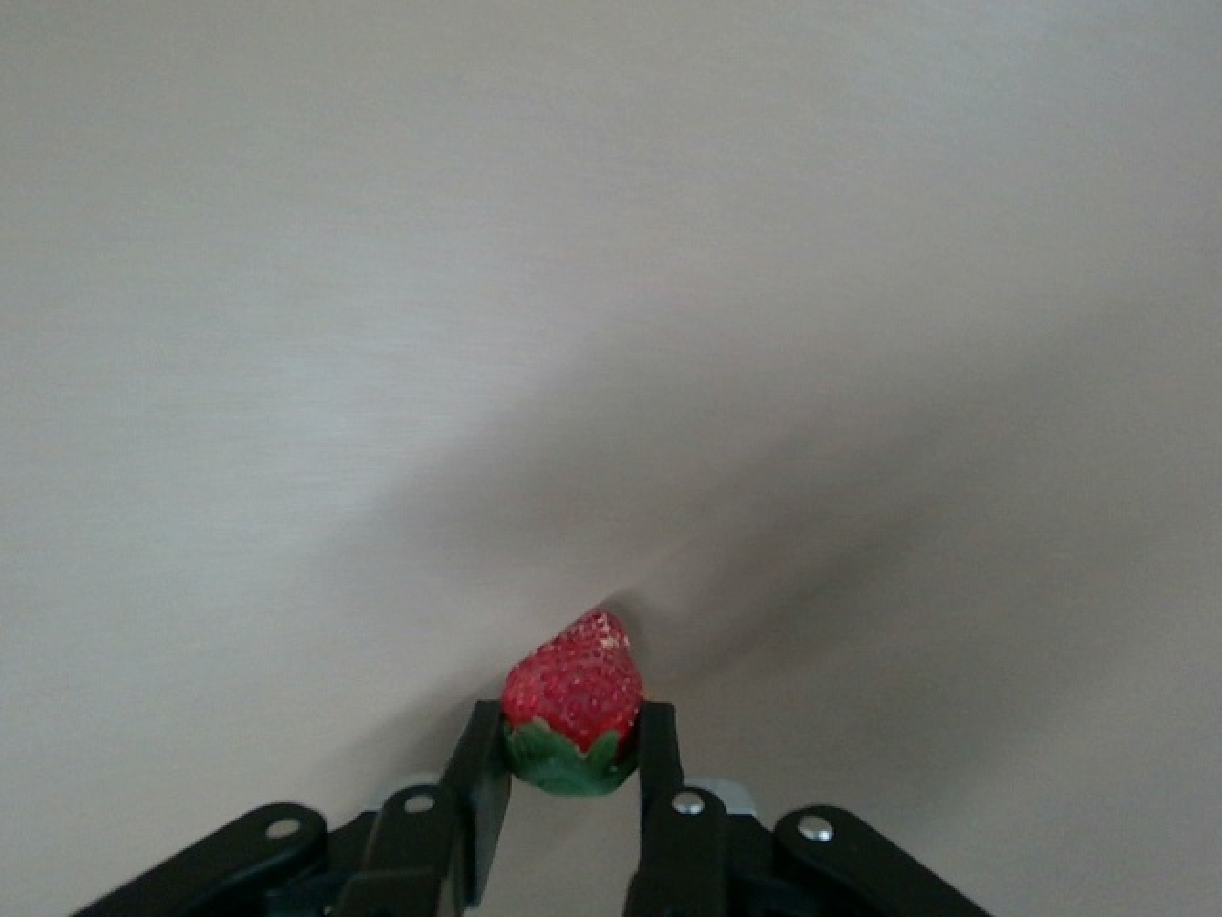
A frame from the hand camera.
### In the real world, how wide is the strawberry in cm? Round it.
3 cm

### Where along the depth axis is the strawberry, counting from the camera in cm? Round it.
15 cm

